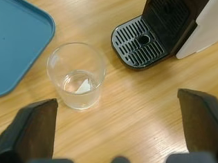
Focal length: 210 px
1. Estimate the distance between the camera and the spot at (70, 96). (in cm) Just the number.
28.1
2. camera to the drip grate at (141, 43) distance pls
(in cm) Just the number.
35.5
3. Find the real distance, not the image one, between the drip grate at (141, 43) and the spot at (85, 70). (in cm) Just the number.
10.3
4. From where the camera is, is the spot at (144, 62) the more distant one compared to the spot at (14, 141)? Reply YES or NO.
YES
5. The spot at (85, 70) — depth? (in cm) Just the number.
35.0
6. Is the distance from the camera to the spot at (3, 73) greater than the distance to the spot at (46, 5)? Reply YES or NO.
NO
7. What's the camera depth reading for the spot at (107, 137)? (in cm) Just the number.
31.2
